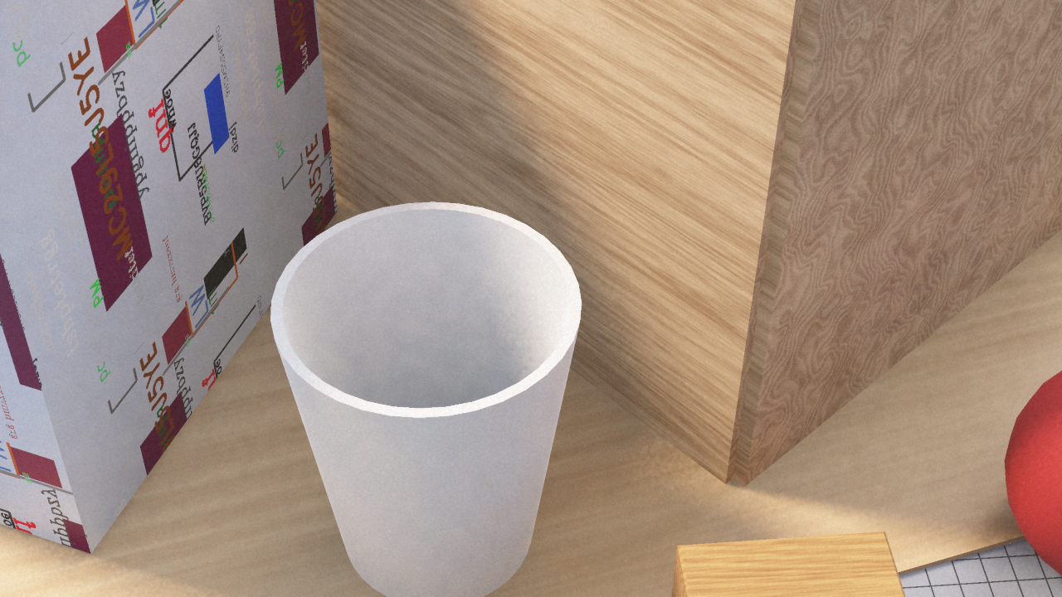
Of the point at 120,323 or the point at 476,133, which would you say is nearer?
the point at 120,323

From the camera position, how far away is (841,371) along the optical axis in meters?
0.50

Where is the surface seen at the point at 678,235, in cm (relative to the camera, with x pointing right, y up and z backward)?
(4.2, 1.8, -44.6)

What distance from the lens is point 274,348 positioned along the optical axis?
53.1cm

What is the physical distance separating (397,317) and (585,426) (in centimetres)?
8.3

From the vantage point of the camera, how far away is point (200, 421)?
1.665ft

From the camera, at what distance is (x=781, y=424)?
1.590 feet

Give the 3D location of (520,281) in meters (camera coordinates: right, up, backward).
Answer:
(-0.003, 0.005, -0.440)

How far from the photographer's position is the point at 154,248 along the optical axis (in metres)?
0.46

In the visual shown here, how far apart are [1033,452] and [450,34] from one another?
0.21 m

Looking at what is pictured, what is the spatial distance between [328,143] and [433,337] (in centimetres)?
12.2

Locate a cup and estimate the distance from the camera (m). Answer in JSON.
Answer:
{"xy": [430, 345], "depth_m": 0.466}

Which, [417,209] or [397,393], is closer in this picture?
[417,209]

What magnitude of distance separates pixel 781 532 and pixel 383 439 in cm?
14.5

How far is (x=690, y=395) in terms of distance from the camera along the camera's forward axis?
0.48 meters

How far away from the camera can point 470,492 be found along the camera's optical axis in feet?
1.35

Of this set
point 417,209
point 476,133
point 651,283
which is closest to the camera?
point 417,209

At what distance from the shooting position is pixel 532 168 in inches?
19.09
